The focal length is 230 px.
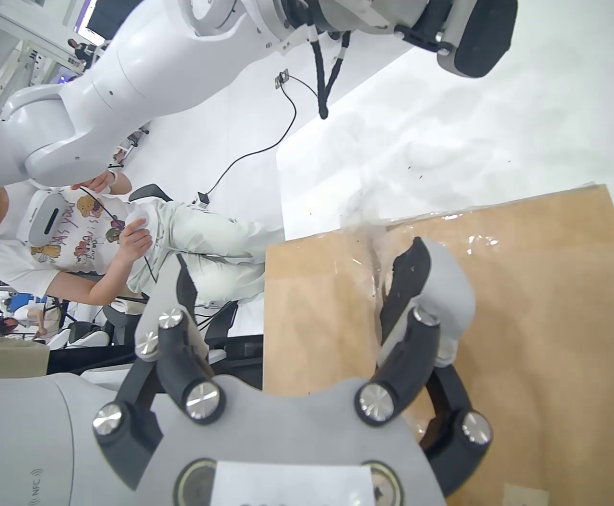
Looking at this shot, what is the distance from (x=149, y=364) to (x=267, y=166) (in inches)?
56.36

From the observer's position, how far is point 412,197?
312mm

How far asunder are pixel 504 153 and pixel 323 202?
26.0 centimetres

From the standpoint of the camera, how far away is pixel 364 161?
0.373 m

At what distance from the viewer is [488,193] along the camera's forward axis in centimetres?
25.7

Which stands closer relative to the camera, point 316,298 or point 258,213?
point 316,298

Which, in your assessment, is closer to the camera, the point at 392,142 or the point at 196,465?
the point at 196,465

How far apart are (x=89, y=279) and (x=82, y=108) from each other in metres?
0.754

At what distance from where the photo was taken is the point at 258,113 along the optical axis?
1597mm

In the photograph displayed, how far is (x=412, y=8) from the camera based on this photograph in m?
0.144

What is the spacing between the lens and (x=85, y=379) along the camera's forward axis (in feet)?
1.058

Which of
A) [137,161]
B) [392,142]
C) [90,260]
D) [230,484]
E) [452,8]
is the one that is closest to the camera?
[230,484]

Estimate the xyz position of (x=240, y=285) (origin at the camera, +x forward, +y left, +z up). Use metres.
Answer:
(0.775, 0.194, -0.141)

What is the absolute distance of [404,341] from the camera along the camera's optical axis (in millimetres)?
69

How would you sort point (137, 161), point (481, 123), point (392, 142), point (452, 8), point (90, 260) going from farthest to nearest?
point (137, 161)
point (90, 260)
point (392, 142)
point (481, 123)
point (452, 8)

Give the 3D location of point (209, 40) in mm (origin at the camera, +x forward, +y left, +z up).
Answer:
(180, 72, 169)

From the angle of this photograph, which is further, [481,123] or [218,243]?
[218,243]

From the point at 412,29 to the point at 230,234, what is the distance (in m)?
0.712

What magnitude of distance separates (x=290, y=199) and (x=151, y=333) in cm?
40.3

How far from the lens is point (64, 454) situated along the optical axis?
230mm

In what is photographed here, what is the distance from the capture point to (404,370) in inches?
2.42

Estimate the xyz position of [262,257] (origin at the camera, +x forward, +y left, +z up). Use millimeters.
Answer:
(834, 126, -51)

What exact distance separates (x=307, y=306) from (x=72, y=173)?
303 millimetres
